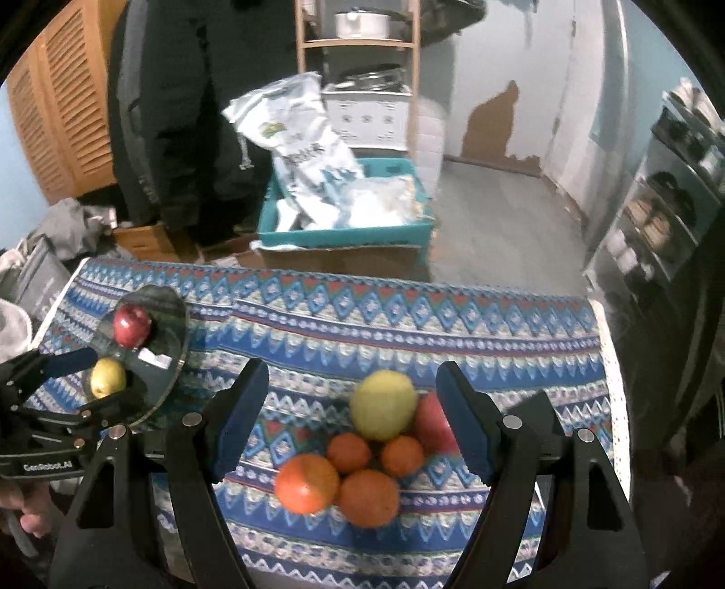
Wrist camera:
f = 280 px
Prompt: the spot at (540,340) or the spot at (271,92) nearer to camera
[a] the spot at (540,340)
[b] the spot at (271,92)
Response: a

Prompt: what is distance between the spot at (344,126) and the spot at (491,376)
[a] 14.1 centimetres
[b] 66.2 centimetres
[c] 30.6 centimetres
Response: b

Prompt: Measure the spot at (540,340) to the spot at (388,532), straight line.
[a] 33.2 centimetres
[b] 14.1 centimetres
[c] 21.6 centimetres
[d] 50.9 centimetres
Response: a

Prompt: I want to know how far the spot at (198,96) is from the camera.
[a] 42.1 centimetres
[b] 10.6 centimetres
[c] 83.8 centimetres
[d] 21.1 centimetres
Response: a

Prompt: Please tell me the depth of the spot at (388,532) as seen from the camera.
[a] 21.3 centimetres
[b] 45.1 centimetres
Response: a

